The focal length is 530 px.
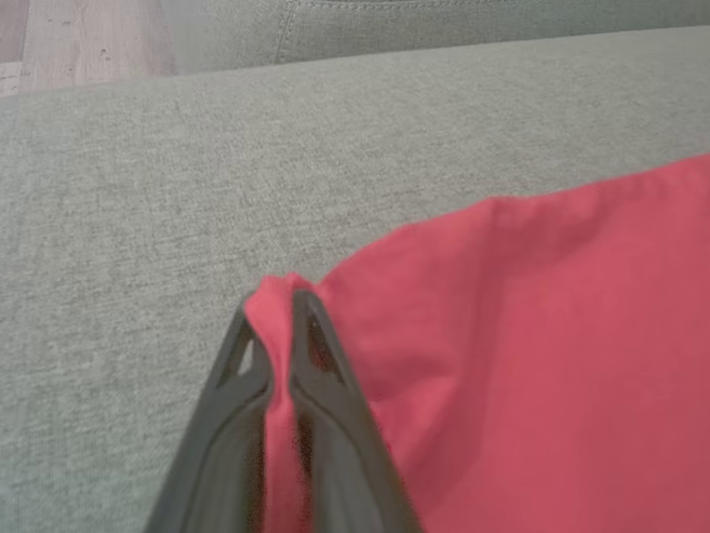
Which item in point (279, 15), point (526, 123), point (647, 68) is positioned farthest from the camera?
point (279, 15)

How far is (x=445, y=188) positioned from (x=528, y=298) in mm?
43

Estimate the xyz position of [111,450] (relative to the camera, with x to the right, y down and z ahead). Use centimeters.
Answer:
(-4.7, 3.6, 9.8)

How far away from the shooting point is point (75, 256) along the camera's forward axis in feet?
0.429

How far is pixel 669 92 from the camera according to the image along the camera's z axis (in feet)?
0.760

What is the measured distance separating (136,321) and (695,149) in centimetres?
19.3

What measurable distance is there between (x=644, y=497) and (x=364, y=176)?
10.6 cm

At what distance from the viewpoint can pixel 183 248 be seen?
137 mm

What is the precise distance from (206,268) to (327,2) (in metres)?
0.310

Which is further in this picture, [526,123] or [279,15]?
[279,15]

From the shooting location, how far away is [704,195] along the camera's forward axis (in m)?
0.176

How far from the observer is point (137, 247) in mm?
135

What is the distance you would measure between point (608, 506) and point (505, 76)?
0.597ft

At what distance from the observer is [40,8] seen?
997 mm

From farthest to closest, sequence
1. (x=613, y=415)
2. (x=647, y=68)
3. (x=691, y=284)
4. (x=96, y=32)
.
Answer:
(x=96, y=32), (x=647, y=68), (x=691, y=284), (x=613, y=415)

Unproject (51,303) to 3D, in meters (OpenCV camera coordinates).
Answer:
(-0.073, 0.009, 0.119)

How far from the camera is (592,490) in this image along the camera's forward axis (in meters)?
0.108

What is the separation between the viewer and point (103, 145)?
0.558 ft

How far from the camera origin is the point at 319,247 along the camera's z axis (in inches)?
5.59

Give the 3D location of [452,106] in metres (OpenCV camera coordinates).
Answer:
(0.037, -0.061, 0.208)

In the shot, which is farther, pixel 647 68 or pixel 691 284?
pixel 647 68

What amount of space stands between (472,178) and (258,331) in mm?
100

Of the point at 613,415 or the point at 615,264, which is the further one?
the point at 615,264
